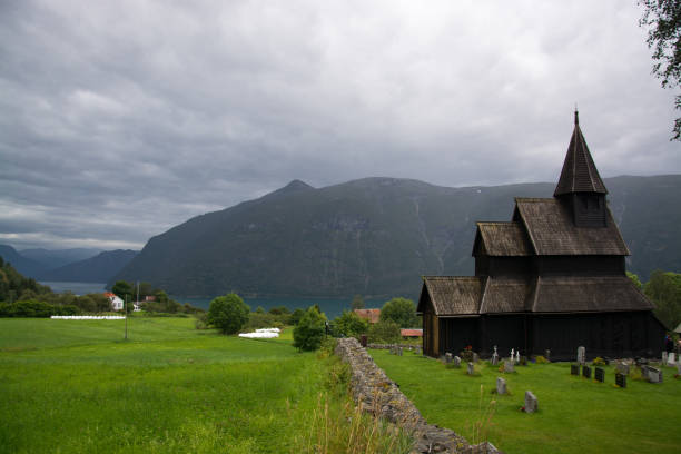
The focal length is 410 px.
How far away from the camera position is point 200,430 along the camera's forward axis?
8906mm

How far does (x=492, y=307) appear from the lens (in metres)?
28.5

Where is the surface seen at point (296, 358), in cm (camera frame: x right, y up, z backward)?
(-241, -723, -2259)

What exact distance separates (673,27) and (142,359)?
24.6 m

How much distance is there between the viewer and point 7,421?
874 centimetres

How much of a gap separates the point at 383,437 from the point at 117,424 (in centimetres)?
600

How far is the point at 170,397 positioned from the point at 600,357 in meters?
27.7

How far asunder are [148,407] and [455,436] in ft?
23.5

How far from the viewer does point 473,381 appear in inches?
808

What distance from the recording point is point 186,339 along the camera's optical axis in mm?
44031

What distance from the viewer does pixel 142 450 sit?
7.93 meters

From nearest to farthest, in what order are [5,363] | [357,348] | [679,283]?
[5,363] < [357,348] < [679,283]

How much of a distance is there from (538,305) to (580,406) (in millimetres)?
13247

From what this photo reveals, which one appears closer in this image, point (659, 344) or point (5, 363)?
point (5, 363)

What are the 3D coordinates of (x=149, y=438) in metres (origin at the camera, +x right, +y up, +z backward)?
(-3.93, -4.37, -8.48)

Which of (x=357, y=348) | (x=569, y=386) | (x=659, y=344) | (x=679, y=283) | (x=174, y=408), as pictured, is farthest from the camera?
(x=679, y=283)

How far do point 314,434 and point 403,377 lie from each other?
14.6 metres

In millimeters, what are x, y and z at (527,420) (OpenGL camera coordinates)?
(6263, -6449, -13758)

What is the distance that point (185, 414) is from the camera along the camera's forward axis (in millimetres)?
9836

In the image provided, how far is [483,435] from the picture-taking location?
12.1 m

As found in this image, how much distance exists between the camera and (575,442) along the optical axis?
1163cm

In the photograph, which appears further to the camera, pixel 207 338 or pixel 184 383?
pixel 207 338

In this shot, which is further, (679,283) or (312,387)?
(679,283)
